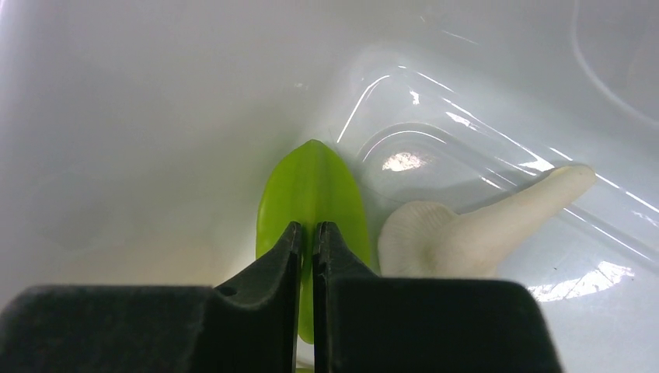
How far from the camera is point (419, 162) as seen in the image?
173 mm

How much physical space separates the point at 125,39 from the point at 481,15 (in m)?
0.239

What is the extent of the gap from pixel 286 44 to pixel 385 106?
73 mm

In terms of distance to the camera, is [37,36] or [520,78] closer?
[520,78]

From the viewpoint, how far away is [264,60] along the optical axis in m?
0.206

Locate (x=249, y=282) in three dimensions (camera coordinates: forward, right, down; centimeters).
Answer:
(8.0, -1.9, 2.2)

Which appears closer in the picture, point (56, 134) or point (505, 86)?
point (505, 86)

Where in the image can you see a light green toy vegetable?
[326,183]

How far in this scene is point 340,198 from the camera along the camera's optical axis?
165 millimetres

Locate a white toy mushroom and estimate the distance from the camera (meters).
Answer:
(466, 229), 0.137 meters

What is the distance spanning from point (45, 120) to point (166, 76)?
137 mm

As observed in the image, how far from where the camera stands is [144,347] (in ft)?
0.098

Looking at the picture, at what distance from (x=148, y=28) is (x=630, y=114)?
281 millimetres

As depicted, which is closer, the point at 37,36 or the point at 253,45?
the point at 253,45

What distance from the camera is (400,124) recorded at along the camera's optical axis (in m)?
0.174

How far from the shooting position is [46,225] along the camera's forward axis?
29.1 centimetres

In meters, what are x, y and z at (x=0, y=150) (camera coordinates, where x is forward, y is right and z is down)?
(0.305, -0.301, -0.036)

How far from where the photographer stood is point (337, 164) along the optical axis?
0.177 metres

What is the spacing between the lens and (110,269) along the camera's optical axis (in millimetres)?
267
